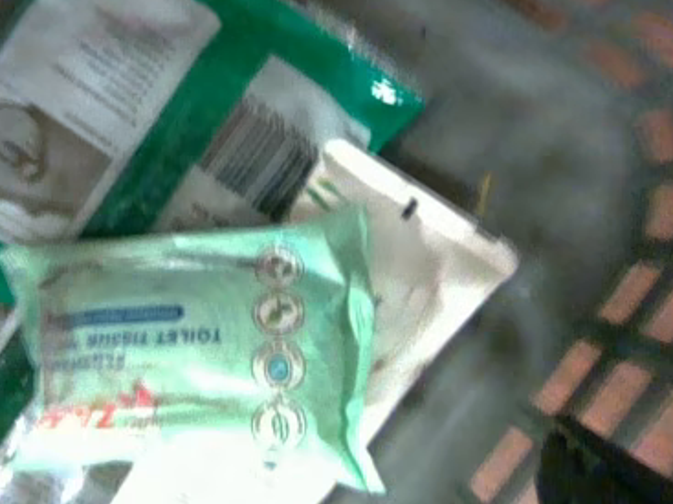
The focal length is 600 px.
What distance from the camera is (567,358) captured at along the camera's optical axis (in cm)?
21.7

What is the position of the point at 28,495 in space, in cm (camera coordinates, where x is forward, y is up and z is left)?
(20.8, -9.2, 11.5)

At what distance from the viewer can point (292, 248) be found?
0.191 meters

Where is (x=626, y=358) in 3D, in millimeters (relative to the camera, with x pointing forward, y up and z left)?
(193, -32, -86)

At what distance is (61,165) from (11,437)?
4.01 inches

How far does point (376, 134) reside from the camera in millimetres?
207

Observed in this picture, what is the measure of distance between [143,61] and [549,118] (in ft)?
0.460

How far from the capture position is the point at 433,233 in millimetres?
207

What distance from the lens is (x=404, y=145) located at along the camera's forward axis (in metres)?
0.211

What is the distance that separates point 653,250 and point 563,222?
0.028 m

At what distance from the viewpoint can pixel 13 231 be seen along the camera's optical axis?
197mm

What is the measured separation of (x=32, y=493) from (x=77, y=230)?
0.101m

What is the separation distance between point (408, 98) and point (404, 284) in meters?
0.063

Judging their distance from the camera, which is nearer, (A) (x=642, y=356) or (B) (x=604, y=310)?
(A) (x=642, y=356)

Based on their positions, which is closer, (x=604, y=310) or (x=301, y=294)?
(x=301, y=294)

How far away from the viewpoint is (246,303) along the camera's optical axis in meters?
0.186

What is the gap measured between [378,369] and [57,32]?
0.524 ft

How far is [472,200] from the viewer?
0.707ft

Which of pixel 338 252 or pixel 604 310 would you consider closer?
pixel 338 252

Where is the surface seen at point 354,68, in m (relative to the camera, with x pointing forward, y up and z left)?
(0.204, 0.062, -0.006)

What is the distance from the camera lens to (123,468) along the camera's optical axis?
21.1 centimetres
